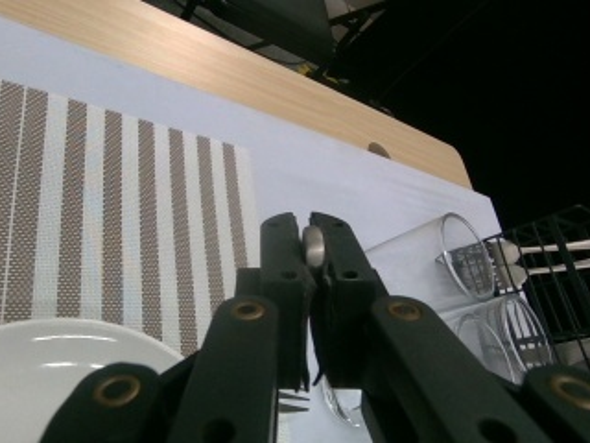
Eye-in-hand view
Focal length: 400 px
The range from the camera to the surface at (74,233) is 0.215 m.
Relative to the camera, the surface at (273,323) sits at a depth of 0.069 m.
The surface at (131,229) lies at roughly 0.238 m from the camera.
